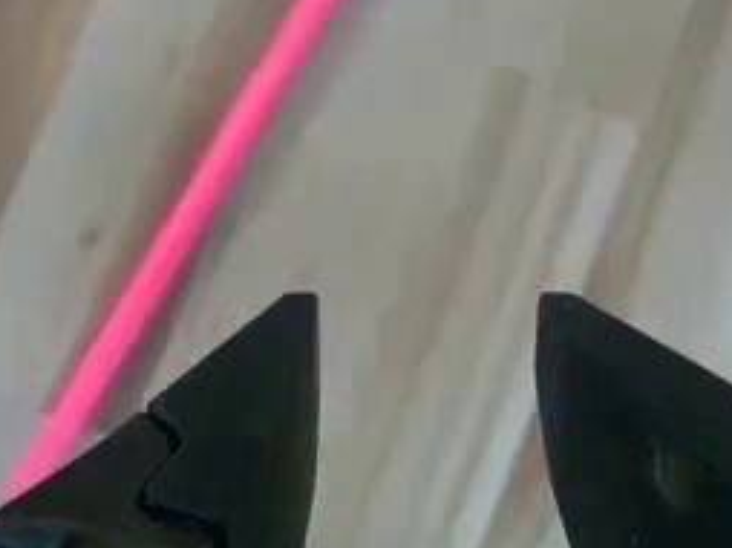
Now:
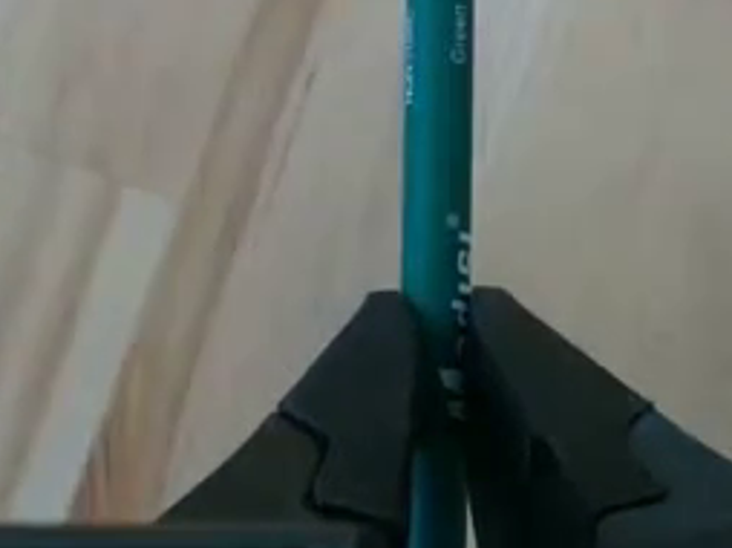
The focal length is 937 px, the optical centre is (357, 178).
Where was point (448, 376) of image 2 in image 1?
on the gripper
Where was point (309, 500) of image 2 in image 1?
on the gripper
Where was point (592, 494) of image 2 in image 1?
on the gripper
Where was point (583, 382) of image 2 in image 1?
on the gripper
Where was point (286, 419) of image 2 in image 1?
on the gripper
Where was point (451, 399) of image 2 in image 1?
on the gripper
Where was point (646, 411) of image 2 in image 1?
on the gripper
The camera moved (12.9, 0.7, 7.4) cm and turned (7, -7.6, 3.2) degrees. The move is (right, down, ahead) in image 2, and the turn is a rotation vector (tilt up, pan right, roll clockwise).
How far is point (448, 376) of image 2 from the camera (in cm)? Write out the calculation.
Same point in image 1: it moves with the camera, so can't triangulate
Estimated depth ≈ 9.2 cm
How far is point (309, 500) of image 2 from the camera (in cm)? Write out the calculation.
Same point in image 1: it moves with the camera, so can't triangulate
Estimated depth ≈ 6.1 cm
